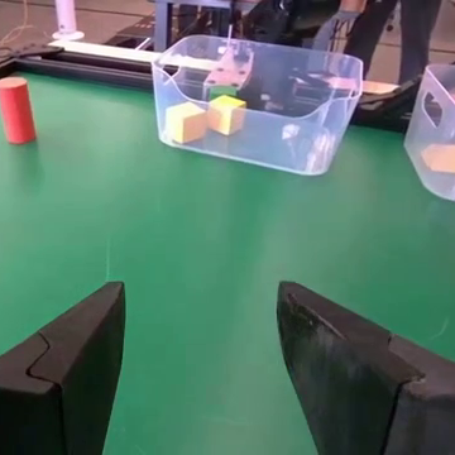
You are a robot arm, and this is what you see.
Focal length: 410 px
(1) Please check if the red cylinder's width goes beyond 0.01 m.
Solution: yes
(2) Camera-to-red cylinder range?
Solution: 0.395 m
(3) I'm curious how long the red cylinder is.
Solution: 0.065 m
